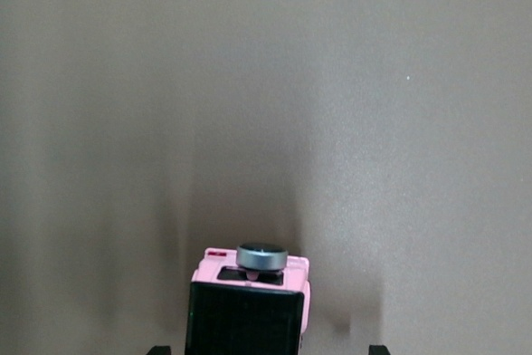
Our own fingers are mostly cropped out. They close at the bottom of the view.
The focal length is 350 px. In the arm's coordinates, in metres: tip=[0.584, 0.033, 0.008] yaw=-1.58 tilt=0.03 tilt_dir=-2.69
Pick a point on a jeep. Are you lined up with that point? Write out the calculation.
Jeep: pixel (243, 349)
Spot straight below the gripper: (270, 353)
Gap right in the picture ~ -0.007 m
Gap up in the picture ~ 0.021 m
Picture right, in the arm's axes = (cos(yaw), sin(yaw)) = (cos(-1.58), sin(-1.58)) = (-0.009, -1.000)
Picture up, in the arm's axes = (-sin(yaw), cos(yaw)) = (1.000, -0.009)
Move = gap right * picture right + gap up * picture up = -0.007 * (-0.009, -1.000) + 0.021 * (1.000, -0.009) = (0.021, 0.007) m
Target = tip + move = (0.584, 0.033) + (0.021, 0.007) = (0.605, 0.040) m
Distance to move = sqrt(0.021**2 + 0.007**2) = 0.022 m
Lined up (within 0.02 m)? 0.022 >= 0.02, so no
